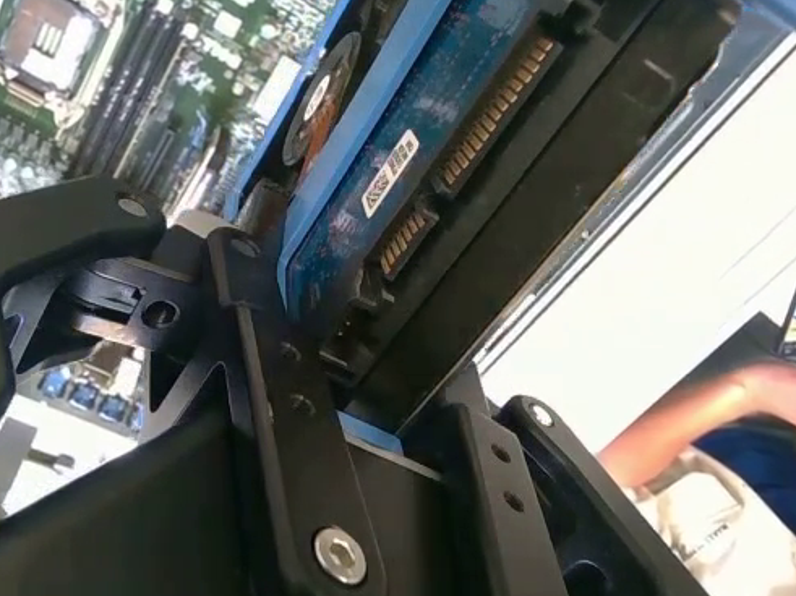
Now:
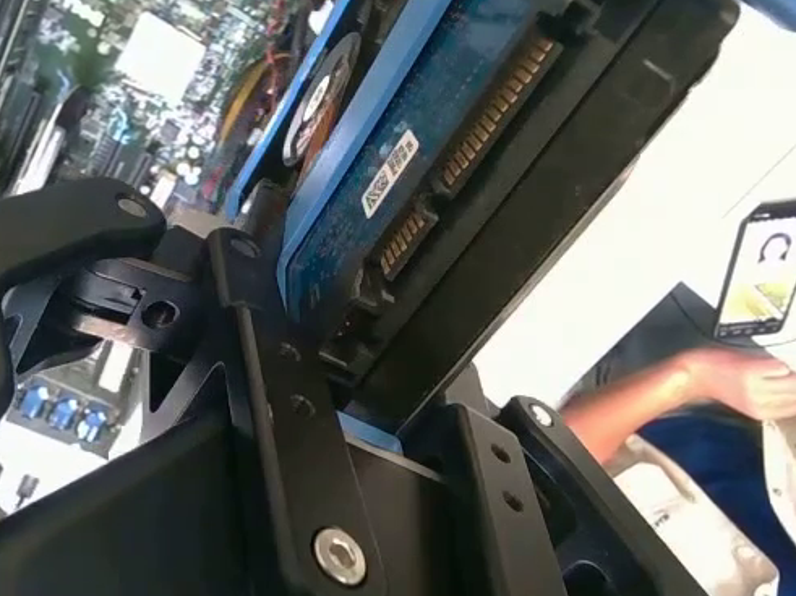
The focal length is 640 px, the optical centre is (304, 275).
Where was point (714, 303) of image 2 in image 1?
[779, 322]
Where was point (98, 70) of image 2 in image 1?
[229, 109]
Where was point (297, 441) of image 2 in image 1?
on the gripper
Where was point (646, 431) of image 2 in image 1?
[701, 443]
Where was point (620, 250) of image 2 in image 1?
[709, 276]
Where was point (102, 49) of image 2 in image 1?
[237, 90]
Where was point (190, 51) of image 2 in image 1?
hidden
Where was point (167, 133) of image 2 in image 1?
hidden
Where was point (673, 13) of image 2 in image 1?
on the gripper
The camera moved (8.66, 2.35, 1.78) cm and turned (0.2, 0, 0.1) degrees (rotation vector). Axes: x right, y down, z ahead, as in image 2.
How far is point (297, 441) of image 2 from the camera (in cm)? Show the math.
Match in image 1: it moves with the camera, so can't triangulate
Estimated depth ≈ 7.5 cm
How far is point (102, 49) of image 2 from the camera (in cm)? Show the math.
Match in image 1: (237, 90)
Lens distortion: small
With the camera's turn undone = (237, 90) rotated by (-0.2, 0, -0.1) degrees = (237, 93)
Parallax in x = 237 - 102 = 135 px
Pixels from centre = 237 - 304 = -67 px
Depth = (focal length · move right - pixels from centre · move ahead) / parallax = (640 · 8.66 - (-67) · 1.78) / 135 = (5542.4 - (-119.26)) / 135 = 5661.66 / 135 = 41.9 cm
